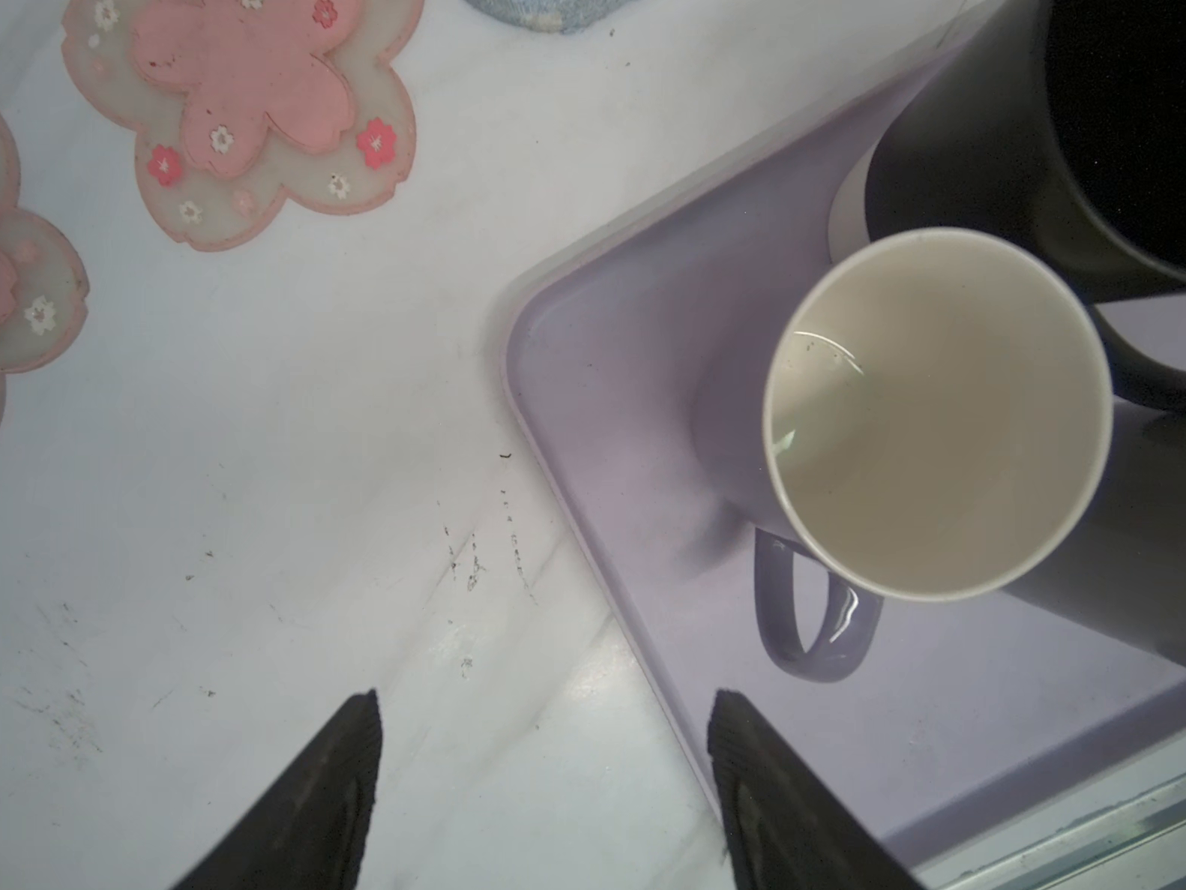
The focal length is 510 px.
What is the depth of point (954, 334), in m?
0.15
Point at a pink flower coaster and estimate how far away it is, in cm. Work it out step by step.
Pixel: (256, 91)
Edges: (121, 125), (414, 125)
Apparent span = 414 − 121 = 293 px
Real span ≈ 12.6 cm
Depth = focal length × real span / apparent span = 510 × 12.6 / 293 = 21.9 cm
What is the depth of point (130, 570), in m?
0.22
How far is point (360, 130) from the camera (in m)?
0.21
